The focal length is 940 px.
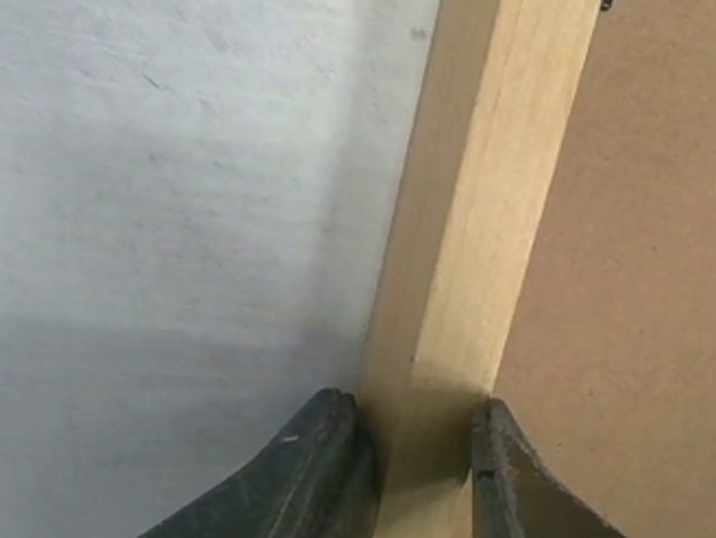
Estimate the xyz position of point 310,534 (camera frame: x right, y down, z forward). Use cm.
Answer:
(-0.4, 2.5, 8.8)

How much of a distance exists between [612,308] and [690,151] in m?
0.030

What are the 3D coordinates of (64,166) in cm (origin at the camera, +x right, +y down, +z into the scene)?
(-3.6, -1.2, 12.0)

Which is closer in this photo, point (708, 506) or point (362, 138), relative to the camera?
point (362, 138)

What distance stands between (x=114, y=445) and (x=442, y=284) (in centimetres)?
5.2

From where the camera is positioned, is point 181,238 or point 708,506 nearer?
point 181,238

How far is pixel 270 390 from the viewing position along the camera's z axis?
144mm

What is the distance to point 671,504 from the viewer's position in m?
0.189

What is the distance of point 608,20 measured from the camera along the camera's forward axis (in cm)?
13.6

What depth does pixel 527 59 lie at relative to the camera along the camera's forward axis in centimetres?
12.7

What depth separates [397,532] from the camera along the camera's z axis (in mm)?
127

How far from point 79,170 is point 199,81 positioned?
1.8 cm

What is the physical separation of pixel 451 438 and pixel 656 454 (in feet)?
0.190

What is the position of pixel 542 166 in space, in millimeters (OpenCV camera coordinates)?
(27, -15, 136)

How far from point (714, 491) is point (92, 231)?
140mm

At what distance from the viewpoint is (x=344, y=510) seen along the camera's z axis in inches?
3.73

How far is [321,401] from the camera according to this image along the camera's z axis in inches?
5.25

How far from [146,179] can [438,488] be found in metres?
0.064

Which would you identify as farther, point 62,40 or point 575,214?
point 575,214

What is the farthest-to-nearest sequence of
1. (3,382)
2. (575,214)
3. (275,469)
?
(575,214)
(3,382)
(275,469)

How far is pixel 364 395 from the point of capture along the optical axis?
147 mm

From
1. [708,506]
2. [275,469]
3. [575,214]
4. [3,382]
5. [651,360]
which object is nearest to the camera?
[275,469]

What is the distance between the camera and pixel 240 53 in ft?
0.400
